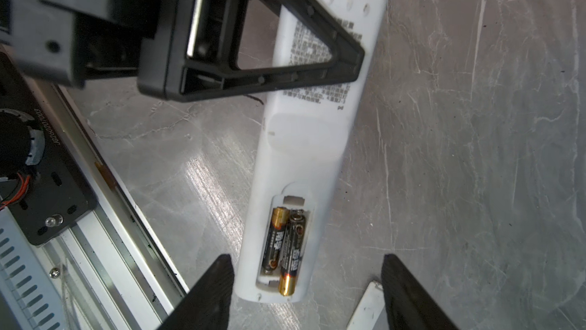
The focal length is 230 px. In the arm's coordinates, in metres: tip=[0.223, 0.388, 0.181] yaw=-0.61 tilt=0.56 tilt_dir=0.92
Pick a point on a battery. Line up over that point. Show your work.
Battery: pixel (290, 257)
Where the gripper would land: (307, 233)
Offset right in the picture ≈ -0.009 m
Offset up in the picture ≈ -0.013 m
Picture right, in the arm's axes = (cos(yaw), sin(yaw)) = (cos(-0.61), sin(-0.61)) = (0.820, -0.573)
Picture up, in the arm's axes = (-sin(yaw), cos(yaw)) = (0.573, 0.820)
Move = offset right × picture right + offset up × picture up = -0.009 × (0.820, -0.573) + (-0.013) × (0.573, 0.820) = (-0.015, -0.006) m
Goal = tip + move = (0.223, 0.388) + (-0.015, -0.006) = (0.208, 0.382) m
Length of the move = √((-0.015)² + (-0.006)²) = 0.016 m
Already lined up (within 0.02 m)? 0.016 < 0.02, so yes
